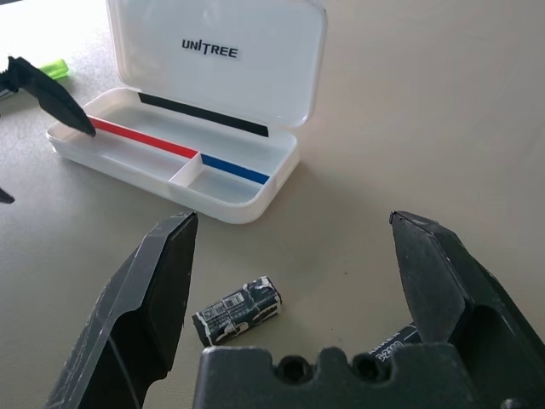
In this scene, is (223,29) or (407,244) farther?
(223,29)

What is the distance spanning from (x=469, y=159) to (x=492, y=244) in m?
0.08

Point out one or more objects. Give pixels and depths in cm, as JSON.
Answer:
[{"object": "small black-and-silver cylinder", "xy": [239, 313], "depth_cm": 16.3}, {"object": "pencil case", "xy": [214, 119], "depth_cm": 28.8}]

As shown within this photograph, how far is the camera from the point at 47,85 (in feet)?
0.80

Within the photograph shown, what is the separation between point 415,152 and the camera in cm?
25.8

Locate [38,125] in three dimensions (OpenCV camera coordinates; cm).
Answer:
(-21.4, -7.3, 31.1)

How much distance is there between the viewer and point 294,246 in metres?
0.20

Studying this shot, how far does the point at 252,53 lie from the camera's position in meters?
0.25

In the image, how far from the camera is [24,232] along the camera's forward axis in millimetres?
221

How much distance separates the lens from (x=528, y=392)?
0.07m

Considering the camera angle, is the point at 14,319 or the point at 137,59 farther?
the point at 137,59

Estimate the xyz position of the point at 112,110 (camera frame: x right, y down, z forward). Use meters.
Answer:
(-0.148, -0.090, 0.319)

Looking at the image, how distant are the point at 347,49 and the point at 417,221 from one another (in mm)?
345

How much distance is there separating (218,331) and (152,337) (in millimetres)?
81

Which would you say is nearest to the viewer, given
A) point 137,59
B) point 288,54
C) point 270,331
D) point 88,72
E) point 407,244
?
point 407,244

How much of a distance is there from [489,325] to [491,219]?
0.530 feet

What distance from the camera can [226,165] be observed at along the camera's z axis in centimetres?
25.0

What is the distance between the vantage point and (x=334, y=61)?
37.2 centimetres
